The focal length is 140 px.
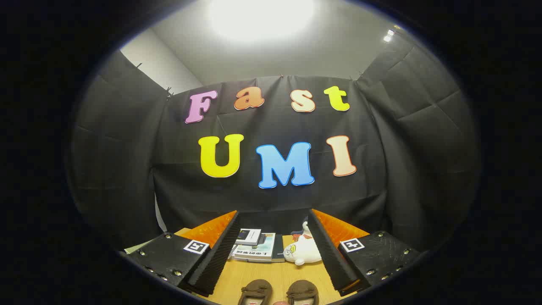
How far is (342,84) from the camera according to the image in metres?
0.94

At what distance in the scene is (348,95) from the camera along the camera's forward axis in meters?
0.91

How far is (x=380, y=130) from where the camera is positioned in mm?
773

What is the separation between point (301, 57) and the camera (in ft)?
5.03

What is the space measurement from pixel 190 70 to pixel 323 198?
2.90 meters

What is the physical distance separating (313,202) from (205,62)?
105.21 inches

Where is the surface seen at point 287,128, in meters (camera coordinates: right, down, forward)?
(0.083, -0.221, 0.876)

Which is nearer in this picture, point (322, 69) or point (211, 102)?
point (211, 102)

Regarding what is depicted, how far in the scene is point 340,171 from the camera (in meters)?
0.79

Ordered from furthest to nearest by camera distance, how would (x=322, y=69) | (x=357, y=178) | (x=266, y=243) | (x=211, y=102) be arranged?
(x=322, y=69)
(x=211, y=102)
(x=357, y=178)
(x=266, y=243)

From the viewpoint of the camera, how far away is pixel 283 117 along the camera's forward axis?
891mm

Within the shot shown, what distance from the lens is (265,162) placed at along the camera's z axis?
84.5 cm

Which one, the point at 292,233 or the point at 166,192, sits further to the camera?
the point at 166,192

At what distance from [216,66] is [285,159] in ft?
7.33

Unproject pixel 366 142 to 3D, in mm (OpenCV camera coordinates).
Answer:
(624, -120, 796)

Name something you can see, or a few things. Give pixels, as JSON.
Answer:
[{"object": "light wooden table", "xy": [271, 275]}, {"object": "matching brown shoe", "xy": [302, 292]}, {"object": "booth", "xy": [127, 169]}, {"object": "bright ceiling light", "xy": [260, 17]}]

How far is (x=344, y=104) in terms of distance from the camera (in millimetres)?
895

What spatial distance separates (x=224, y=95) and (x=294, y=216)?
3.702 feet
